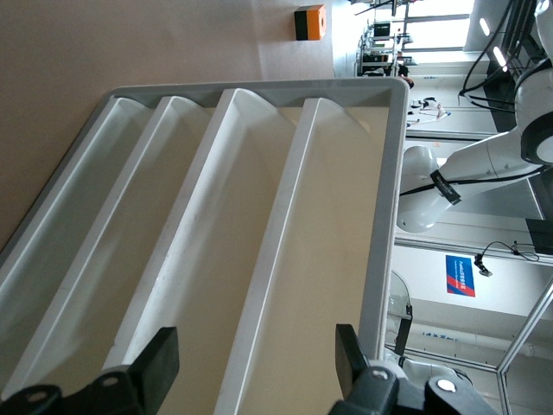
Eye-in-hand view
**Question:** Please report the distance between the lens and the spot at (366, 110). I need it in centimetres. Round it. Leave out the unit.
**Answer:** 26

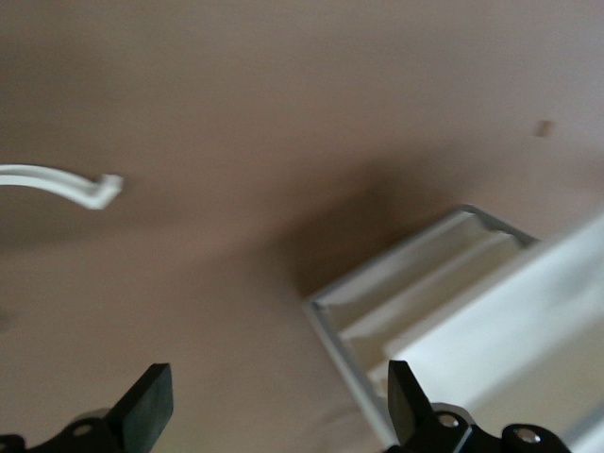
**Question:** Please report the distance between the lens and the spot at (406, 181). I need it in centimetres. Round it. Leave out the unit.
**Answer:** 47

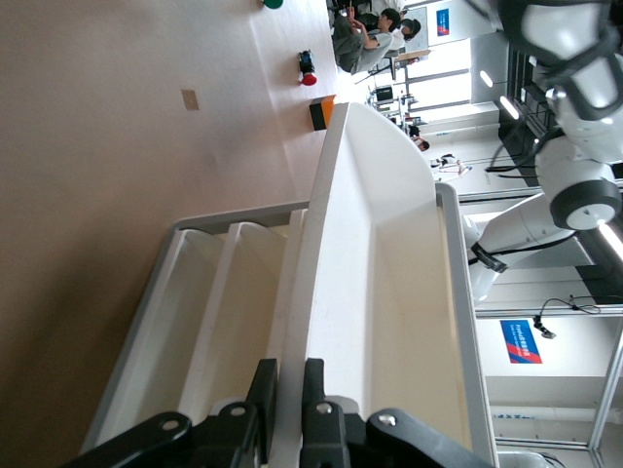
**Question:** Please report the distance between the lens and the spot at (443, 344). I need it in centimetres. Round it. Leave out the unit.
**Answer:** 29

